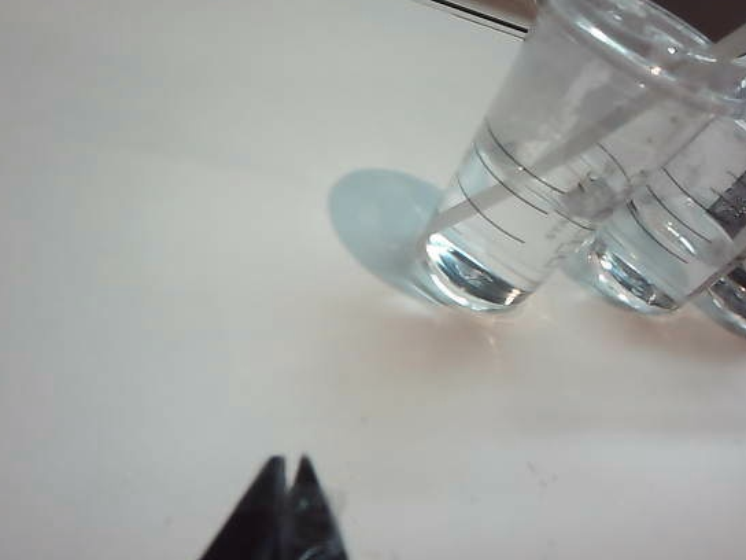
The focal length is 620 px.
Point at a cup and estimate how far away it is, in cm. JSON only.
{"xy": [615, 83], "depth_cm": 23.2}
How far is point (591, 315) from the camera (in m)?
0.361
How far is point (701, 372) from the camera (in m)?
0.361
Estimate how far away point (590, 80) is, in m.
0.237
